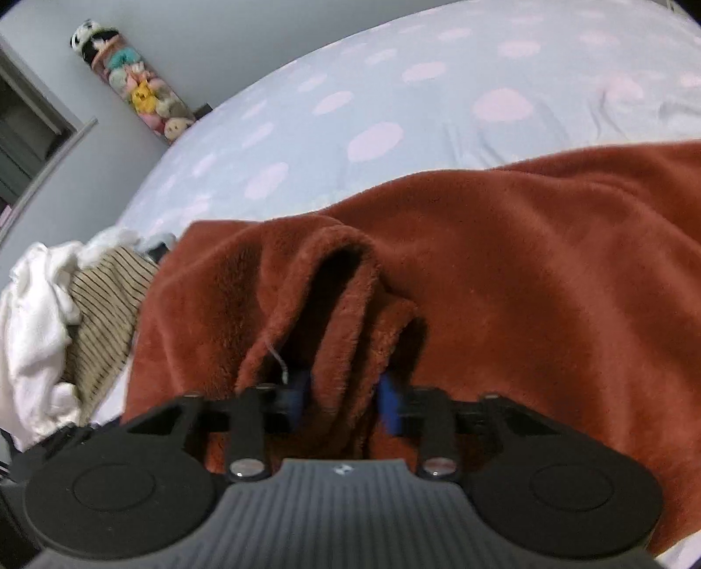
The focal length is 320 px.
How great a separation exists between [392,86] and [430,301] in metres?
0.38

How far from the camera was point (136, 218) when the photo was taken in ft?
2.11

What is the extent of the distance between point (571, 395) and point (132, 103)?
88.47 inches

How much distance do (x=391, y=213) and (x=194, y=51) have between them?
1888 mm

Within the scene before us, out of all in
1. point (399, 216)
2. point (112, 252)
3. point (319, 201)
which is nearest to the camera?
point (399, 216)

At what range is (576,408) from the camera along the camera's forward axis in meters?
0.10

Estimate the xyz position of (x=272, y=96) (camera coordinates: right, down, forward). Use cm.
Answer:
(-17.1, -45.2, 62.3)

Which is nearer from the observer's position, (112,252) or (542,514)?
(542,514)

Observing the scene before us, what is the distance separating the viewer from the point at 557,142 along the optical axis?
22.2 cm

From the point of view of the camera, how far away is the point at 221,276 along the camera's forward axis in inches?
5.40

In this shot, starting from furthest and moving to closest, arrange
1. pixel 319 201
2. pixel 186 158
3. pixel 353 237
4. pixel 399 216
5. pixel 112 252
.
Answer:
pixel 186 158
pixel 112 252
pixel 319 201
pixel 399 216
pixel 353 237

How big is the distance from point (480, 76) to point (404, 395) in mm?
407

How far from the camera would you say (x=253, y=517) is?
4.5cm

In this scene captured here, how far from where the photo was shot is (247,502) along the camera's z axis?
0.158ft

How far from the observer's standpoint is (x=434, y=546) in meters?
0.04

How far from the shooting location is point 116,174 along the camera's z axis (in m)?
1.42

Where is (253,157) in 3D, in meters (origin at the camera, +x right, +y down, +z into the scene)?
(-0.144, -0.212, 0.450)

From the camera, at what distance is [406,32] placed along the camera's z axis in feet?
1.78

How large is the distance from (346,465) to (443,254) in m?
0.13

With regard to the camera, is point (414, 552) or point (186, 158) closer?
point (414, 552)

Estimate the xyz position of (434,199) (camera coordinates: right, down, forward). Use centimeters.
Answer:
(4.7, -5.4, 17.1)

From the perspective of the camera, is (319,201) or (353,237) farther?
(319,201)

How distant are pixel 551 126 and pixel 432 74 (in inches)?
8.49
